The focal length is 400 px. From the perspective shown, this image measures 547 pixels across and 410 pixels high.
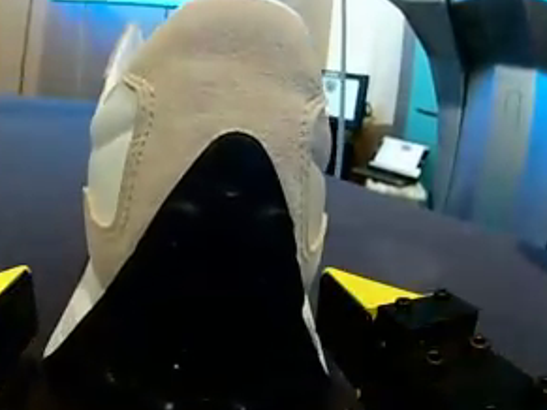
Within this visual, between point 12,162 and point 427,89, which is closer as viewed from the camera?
point 12,162

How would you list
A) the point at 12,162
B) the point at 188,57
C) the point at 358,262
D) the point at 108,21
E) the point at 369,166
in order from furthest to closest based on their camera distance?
1. the point at 369,166
2. the point at 108,21
3. the point at 12,162
4. the point at 358,262
5. the point at 188,57

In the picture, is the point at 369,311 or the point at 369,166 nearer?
the point at 369,311

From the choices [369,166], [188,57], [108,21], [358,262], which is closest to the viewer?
[188,57]

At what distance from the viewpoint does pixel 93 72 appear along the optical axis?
2004mm

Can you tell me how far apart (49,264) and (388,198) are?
35.5cm

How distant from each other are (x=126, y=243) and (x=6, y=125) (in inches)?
20.21

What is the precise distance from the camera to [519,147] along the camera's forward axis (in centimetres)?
56.2

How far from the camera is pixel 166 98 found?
0.283 ft

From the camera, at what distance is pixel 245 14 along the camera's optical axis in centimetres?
8.9

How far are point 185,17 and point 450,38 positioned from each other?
672 millimetres

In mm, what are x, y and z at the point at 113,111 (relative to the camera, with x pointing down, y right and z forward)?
(-23, -41, 94)

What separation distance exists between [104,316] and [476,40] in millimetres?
683

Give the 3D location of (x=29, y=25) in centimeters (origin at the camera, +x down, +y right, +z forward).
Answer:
(-97.8, -134.6, 174.4)

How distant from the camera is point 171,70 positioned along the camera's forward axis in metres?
0.086

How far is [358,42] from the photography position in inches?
120.79

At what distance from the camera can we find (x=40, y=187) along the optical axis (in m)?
0.268

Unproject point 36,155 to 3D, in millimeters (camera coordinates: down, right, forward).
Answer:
(-44, -238, 349)

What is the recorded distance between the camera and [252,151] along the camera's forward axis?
0.086 metres

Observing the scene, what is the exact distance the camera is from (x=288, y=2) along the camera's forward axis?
2.557 m

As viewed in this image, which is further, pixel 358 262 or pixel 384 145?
pixel 384 145

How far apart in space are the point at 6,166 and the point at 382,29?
314.6 cm

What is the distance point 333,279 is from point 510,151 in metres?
0.598
